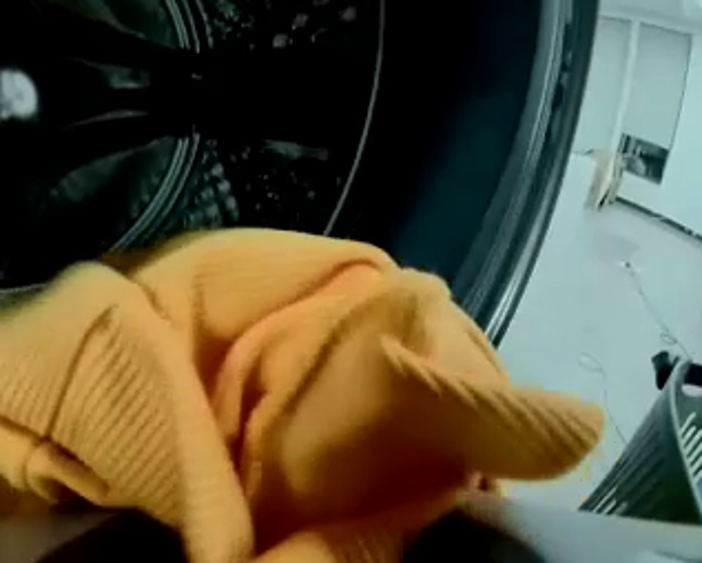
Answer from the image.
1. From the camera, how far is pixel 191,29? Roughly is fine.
Pixel 191,29 sits about 14 inches away.
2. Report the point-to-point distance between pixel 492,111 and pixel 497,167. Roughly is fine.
I'd say 1 inch.
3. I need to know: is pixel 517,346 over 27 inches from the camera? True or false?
True.
